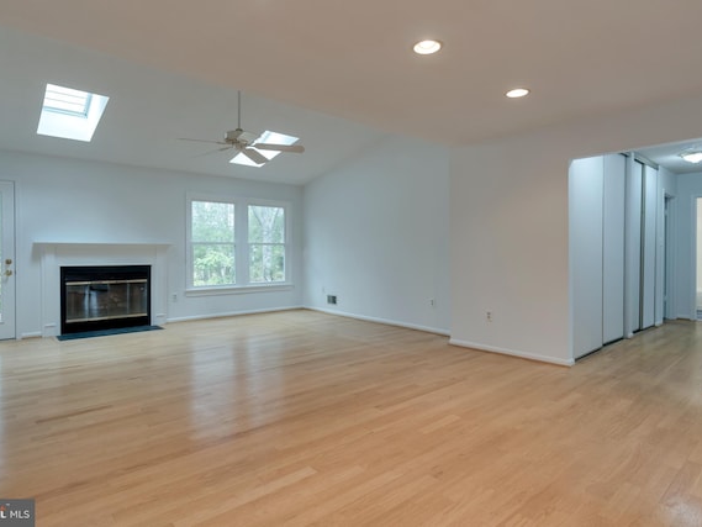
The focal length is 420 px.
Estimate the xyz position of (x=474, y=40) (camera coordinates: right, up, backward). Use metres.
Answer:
(0.72, 1.31, -2.46)

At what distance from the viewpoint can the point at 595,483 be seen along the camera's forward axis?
6.97 ft

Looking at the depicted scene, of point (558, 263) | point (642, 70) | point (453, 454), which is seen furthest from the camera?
point (558, 263)

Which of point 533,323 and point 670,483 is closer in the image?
point 670,483

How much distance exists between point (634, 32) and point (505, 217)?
2417 mm

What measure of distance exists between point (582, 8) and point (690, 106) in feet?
6.56

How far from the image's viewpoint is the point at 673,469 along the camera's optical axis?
2245mm

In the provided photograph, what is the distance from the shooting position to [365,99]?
11.3 feet

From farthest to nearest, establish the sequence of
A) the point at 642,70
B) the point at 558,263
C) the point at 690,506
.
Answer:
the point at 558,263 → the point at 642,70 → the point at 690,506

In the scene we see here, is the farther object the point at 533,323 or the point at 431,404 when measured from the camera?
the point at 533,323

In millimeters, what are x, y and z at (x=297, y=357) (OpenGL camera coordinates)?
(-596, -1052, -4667)

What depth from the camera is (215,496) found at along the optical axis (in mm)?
1993

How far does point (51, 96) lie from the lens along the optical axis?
5.09m

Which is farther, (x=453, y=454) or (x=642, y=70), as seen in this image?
(x=642, y=70)

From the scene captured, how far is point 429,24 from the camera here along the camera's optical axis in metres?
2.28

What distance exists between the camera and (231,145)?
465cm

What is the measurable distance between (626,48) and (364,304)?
209 inches

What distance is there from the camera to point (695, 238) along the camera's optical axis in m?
6.95

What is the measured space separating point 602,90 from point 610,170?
2.18m

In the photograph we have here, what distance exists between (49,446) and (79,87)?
136 inches

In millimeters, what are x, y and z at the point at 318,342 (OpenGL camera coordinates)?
(-421, -1034, -5447)

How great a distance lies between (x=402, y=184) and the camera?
654cm

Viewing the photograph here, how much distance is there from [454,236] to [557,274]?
131 cm
